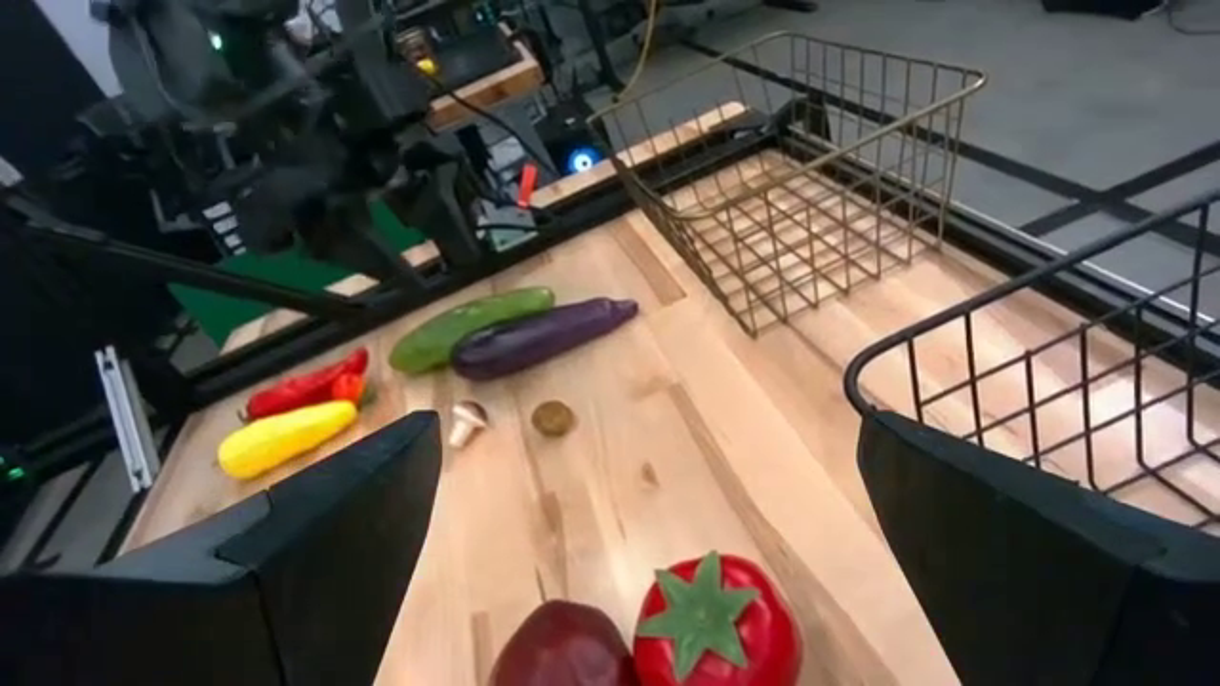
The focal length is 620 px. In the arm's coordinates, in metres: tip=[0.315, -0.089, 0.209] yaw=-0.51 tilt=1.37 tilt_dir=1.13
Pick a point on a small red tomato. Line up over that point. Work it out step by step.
Small red tomato: at (717, 635)
Where the gripper would land: below the picture
Offset right in the picture ≈ -0.020 m
Offset up in the picture ≈ 0.053 m
Picture right, in the arm's axes = (cos(yaw), sin(yaw)) = (cos(-0.51), sin(-0.51)) = (0.873, -0.488)
Picture up, in the arm's axes = (-sin(yaw), cos(yaw)) = (0.488, 0.873)
Move = offset right × picture right + offset up × picture up = -0.020 × (0.873, -0.488) + 0.053 × (0.488, 0.873) = (0.008, 0.056) m
Goal = tip + move = (0.315, -0.089) + (0.008, 0.056) = (0.323, -0.033) m
Distance to move = √(0.008² + 0.056²) = 0.057 m
Lined up already (within 0.02 m)? 0.057 ≥ 0.02, so no
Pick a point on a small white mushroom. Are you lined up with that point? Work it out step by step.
Small white mushroom: at (467, 410)
Where the gripper would land: below the picture
Offset right in the picture ≈ -0.192 m
Offset up in the picture ≈ 0.292 m
Picture right, in the arm's axes = (cos(yaw), sin(yaw)) = (cos(-0.51), sin(-0.51)) = (0.873, -0.488)
Picture up, in the arm's axes = (-sin(yaw), cos(yaw)) = (0.488, 0.873)
Move = offset right × picture right + offset up × picture up = -0.192 × (0.873, -0.488) + 0.292 × (0.488, 0.873) = (-0.025, 0.349) m
Goal = tip + move = (0.315, -0.089) + (-0.025, 0.349) = (0.290, 0.260) m
Distance to move = √((-0.025)² + 0.349²) = 0.350 m
Lined up (within 0.02 m)? 0.350 ≥ 0.02, so no
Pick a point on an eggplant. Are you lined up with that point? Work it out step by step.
Eggplant: at (523, 342)
Where the gripper would land: below the picture
Offset right in the picture ≈ -0.145 m
Offset up in the picture ≈ 0.346 m
Picture right, in the arm's axes = (cos(yaw), sin(yaw)) = (cos(-0.51), sin(-0.51)) = (0.873, -0.488)
Picture up, in the arm's axes = (-sin(yaw), cos(yaw)) = (0.488, 0.873)
Move = offset right × picture right + offset up × picture up = -0.145 × (0.873, -0.488) + 0.346 × (0.488, 0.873) = (0.042, 0.373) m
Goal = tip + move = (0.315, -0.089) + (0.042, 0.373) = (0.357, 0.284) m
Distance to move = √(0.042² + 0.373²) = 0.375 m
Lined up (within 0.02 m)? 0.375 ≥ 0.02, so no
